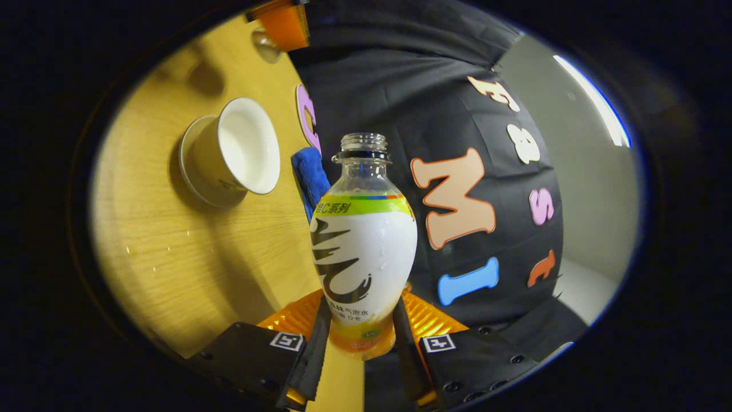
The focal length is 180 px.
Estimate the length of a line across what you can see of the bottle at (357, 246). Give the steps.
True size: about 5.5 cm
Edges: (312, 246), (416, 246)
Size in pixels = 416 - 312 = 104 px
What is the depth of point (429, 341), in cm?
6.2
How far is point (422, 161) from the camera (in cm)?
67.7
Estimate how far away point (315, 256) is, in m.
0.093
